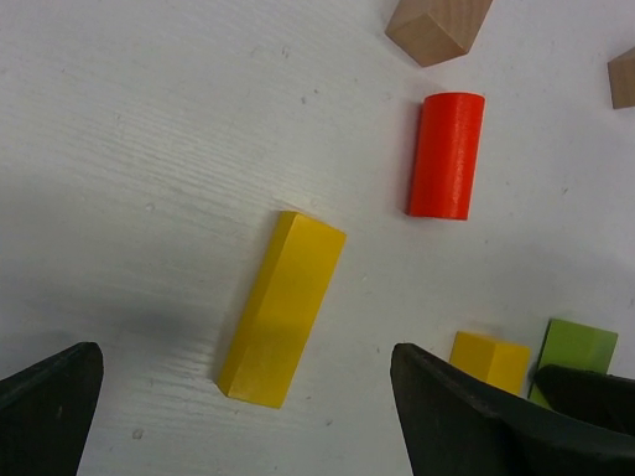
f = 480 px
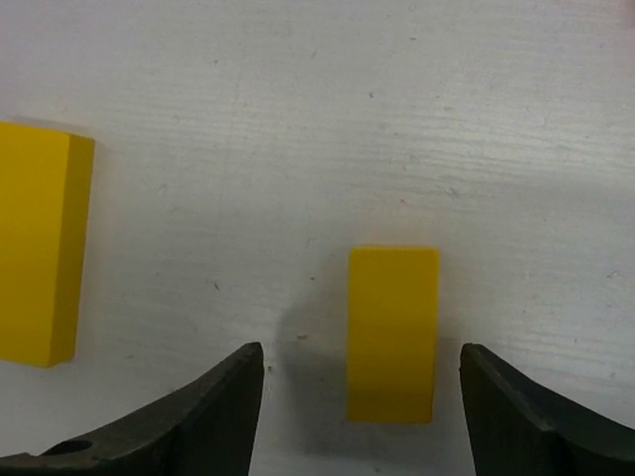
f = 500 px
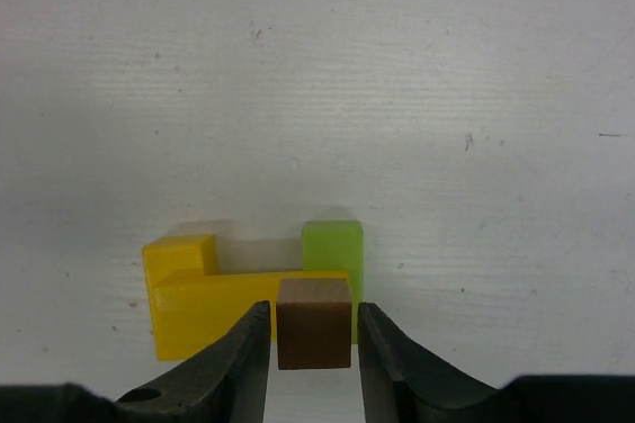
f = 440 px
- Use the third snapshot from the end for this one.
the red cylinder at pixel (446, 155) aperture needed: 1.0 inches
